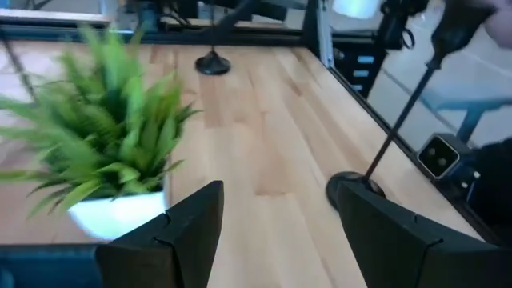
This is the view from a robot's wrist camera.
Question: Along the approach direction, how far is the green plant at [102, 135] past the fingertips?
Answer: 50 mm

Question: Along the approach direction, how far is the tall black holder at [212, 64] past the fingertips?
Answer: 423 mm

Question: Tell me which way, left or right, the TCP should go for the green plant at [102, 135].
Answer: left

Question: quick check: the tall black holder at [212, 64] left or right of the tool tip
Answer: left

